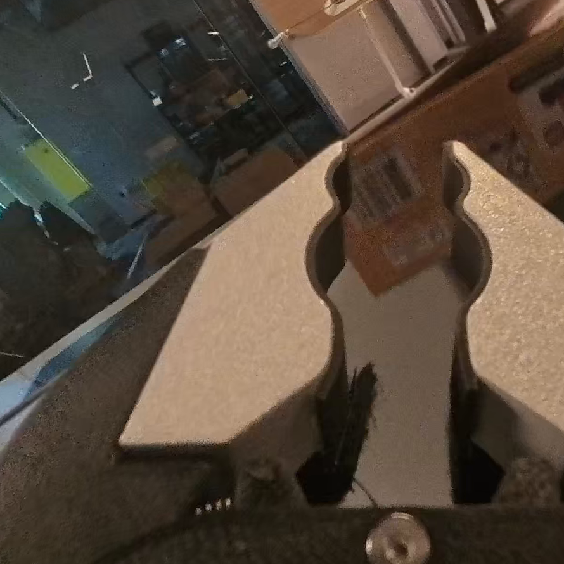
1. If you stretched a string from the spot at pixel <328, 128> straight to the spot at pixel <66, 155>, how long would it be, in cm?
Roughly 259.4 cm in a straight line.
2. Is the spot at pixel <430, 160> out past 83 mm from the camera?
Yes
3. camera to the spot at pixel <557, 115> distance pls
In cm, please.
Its depth is about 17.2 cm.
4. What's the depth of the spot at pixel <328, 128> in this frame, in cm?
433.8 cm or so.
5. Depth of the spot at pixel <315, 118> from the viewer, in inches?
The spot at pixel <315, 118> sits about 176.4 in away.
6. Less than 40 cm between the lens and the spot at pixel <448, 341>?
Yes
